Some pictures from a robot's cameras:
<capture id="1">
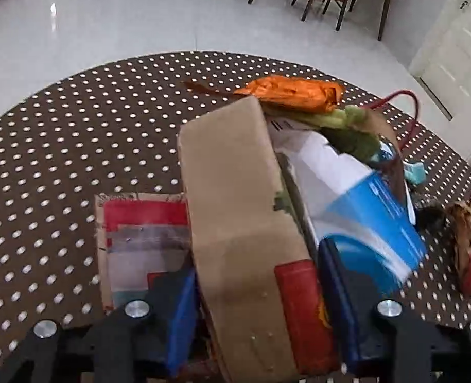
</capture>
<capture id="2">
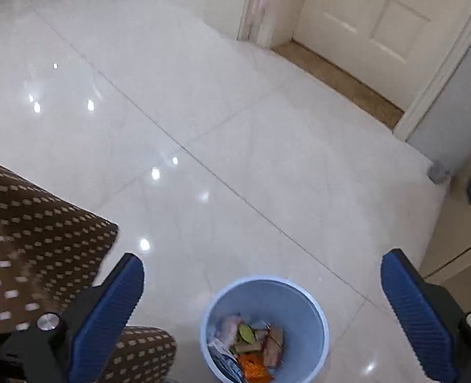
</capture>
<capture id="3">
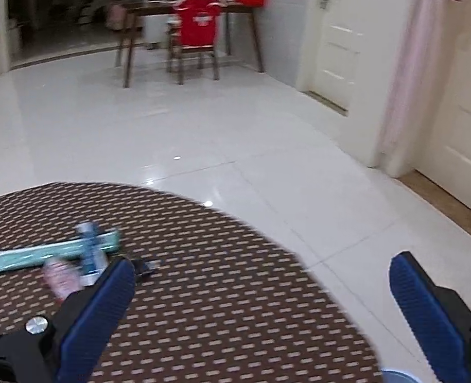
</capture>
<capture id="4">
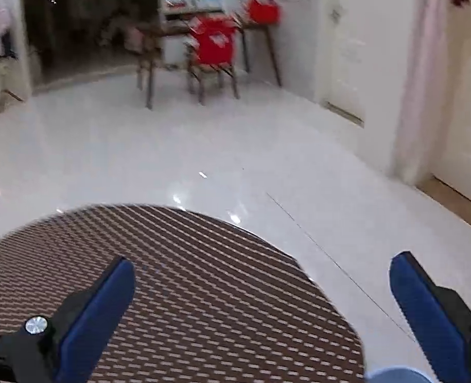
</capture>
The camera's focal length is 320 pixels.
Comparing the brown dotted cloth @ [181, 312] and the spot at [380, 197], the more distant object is the spot at [380, 197].
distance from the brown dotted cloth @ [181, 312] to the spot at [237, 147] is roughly 187 cm
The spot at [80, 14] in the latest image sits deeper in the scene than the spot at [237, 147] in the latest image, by 157 cm.
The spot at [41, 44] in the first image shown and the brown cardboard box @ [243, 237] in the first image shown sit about 189 cm from each other.
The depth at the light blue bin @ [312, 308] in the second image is 58 cm.
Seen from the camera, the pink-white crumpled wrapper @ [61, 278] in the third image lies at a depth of 25 cm.
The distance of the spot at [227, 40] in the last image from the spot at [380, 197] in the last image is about 191 cm.
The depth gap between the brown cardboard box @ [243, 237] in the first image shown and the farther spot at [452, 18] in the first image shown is 181 cm.
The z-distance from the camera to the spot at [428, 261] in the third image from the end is 92 cm.
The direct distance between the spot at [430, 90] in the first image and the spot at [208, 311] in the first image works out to 294 cm.
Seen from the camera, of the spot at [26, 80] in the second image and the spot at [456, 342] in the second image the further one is the spot at [26, 80] in the second image.
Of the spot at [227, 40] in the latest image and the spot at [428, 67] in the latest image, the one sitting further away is the spot at [227, 40] in the latest image.
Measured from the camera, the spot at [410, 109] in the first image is 193 cm away.
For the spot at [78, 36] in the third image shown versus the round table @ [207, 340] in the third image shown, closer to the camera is the round table @ [207, 340] in the third image shown.
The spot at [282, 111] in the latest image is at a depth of 269 cm.
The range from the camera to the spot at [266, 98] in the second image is 132 cm.
